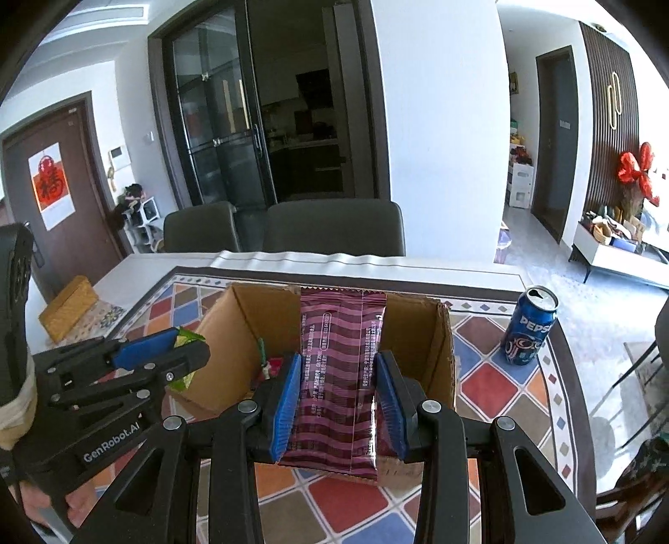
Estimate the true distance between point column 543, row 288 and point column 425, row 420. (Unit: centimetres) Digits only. 32.4
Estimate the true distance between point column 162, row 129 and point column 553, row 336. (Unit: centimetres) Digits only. 223.8
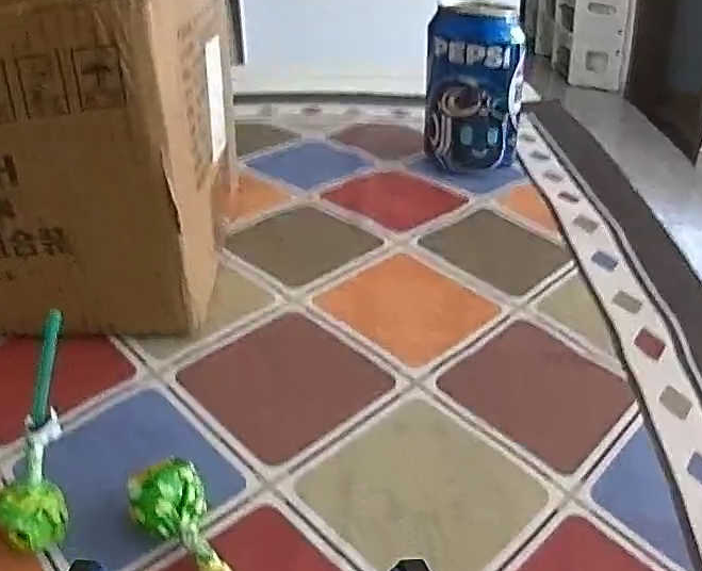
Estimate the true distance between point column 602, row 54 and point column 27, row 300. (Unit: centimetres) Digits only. 358.2
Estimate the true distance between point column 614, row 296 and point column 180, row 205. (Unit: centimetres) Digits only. 21.4
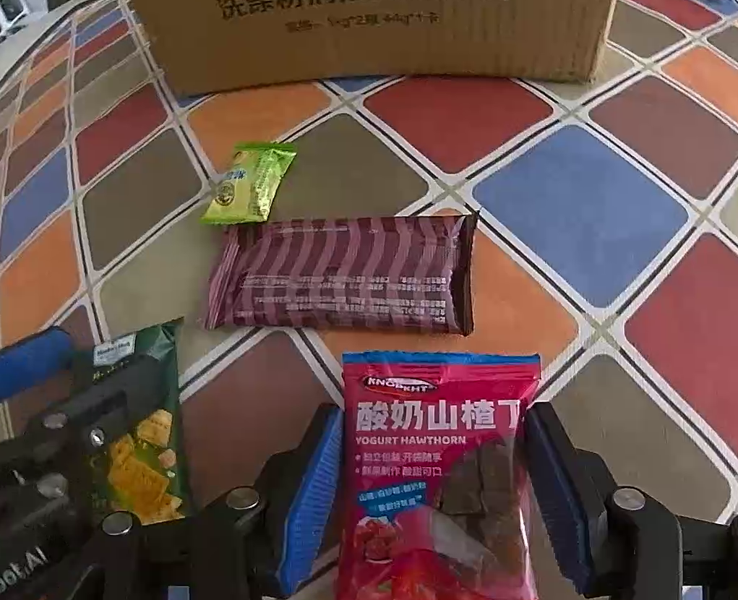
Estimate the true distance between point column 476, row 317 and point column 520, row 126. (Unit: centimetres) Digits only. 9.4
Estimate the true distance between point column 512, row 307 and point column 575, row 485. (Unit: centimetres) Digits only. 7.1
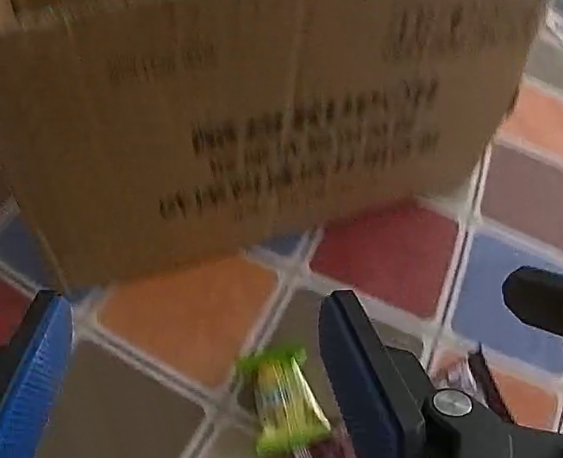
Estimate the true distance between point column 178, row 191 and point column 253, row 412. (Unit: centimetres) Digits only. 9.9
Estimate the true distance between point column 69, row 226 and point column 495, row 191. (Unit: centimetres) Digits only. 23.5
